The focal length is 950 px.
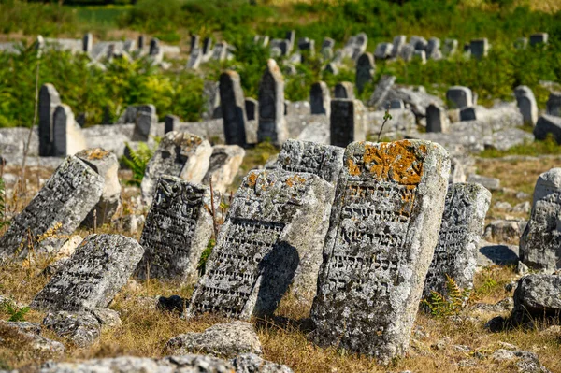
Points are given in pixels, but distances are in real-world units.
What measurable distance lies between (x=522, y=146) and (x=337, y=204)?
18.1 meters

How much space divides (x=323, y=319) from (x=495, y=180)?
41.3ft

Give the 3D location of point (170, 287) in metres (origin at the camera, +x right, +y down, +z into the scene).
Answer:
(-1.20, 1.11, 10.38)

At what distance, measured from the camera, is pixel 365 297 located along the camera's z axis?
7.62 m

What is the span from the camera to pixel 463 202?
34.0ft

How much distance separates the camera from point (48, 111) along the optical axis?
22.3 m

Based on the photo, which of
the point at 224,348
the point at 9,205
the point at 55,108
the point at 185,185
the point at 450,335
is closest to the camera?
the point at 224,348

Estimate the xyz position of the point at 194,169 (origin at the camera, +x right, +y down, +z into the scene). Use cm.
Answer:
(-140, -27, 1547)

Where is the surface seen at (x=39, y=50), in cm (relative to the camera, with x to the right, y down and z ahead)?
(-838, -475, 3303)

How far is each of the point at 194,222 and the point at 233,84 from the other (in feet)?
47.6

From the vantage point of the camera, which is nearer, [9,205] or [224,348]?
[224,348]

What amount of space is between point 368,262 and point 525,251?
190 inches

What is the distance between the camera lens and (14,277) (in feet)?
33.3

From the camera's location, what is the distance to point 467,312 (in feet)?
31.2

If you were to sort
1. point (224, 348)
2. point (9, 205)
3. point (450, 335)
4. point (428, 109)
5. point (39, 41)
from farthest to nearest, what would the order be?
point (39, 41)
point (428, 109)
point (9, 205)
point (450, 335)
point (224, 348)

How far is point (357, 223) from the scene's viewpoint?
7.86 meters

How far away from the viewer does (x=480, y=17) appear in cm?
4891

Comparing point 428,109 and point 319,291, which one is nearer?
point 319,291

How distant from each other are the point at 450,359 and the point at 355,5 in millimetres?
45692

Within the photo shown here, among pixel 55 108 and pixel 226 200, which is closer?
pixel 226 200

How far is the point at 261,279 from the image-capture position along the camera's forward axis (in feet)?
29.0

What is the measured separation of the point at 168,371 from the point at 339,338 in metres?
2.73

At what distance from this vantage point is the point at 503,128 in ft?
87.0
